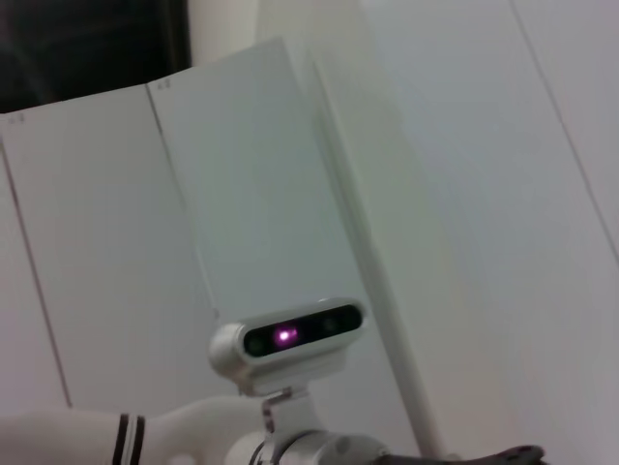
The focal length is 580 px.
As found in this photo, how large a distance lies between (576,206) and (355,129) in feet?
2.066

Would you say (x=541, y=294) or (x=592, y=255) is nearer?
(x=592, y=255)

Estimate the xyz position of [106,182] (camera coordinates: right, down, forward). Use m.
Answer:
(-0.473, -0.118, 1.331)

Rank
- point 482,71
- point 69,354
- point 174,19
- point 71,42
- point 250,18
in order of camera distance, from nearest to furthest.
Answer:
point 482,71, point 69,354, point 250,18, point 174,19, point 71,42

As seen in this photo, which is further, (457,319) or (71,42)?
(71,42)

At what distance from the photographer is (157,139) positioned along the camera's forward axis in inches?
53.45

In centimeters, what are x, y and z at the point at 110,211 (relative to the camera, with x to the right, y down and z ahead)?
(-46.3, -5.2, 132.5)

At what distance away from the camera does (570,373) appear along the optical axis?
29.79 inches

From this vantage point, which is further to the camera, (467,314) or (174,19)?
(174,19)

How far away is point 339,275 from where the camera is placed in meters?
1.325

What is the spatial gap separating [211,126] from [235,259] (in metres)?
0.312

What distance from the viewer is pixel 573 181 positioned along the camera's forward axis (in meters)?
0.645

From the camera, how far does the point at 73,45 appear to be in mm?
2957

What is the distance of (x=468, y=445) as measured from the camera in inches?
45.09

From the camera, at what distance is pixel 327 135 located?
1.391 metres

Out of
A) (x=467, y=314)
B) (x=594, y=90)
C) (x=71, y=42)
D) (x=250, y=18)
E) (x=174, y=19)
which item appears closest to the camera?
(x=594, y=90)

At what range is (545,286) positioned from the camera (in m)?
0.753

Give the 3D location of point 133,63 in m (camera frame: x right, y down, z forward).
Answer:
(-0.970, -0.912, 3.143)

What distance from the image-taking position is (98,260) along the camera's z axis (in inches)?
51.49

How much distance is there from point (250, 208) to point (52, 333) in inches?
19.71

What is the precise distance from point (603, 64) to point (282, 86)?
0.888 m

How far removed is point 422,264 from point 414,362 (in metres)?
0.301

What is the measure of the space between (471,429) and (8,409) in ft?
3.101
